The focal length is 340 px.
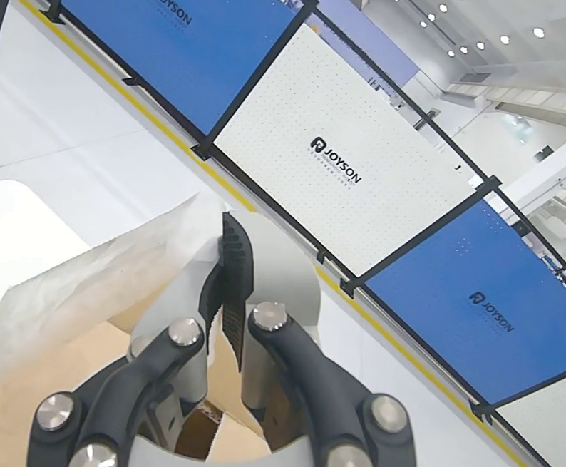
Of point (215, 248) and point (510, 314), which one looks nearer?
point (215, 248)

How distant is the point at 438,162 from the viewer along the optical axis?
2.204 metres

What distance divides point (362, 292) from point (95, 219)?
200.0cm

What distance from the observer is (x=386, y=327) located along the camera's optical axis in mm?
2645

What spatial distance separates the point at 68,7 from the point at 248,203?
1.900m

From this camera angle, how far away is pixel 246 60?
7.021ft

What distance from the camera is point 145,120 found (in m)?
2.069

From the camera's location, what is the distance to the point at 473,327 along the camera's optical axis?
258.1cm

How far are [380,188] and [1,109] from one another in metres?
2.121

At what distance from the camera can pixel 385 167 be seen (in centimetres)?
227.3

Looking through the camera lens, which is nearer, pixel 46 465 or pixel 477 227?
pixel 46 465

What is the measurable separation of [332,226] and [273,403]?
242.0 centimetres

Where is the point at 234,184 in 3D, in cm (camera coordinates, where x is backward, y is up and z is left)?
(-234.3, 29.1, 35.5)

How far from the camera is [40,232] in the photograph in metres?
0.488

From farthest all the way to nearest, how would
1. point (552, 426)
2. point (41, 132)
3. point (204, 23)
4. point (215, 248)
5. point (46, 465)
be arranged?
point (552, 426)
point (204, 23)
point (41, 132)
point (215, 248)
point (46, 465)

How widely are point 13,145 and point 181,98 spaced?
49.75 inches

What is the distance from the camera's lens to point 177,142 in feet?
7.157

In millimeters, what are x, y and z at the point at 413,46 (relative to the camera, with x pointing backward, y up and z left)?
(-6356, 3313, -2352)

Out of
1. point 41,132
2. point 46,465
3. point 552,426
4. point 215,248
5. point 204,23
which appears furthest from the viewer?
point 552,426

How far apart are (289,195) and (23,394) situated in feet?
7.413

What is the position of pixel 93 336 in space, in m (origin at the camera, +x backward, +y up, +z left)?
(-0.291, -0.098, 0.172)

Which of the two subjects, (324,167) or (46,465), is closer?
(46,465)

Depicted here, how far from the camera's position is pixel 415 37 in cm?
631.2
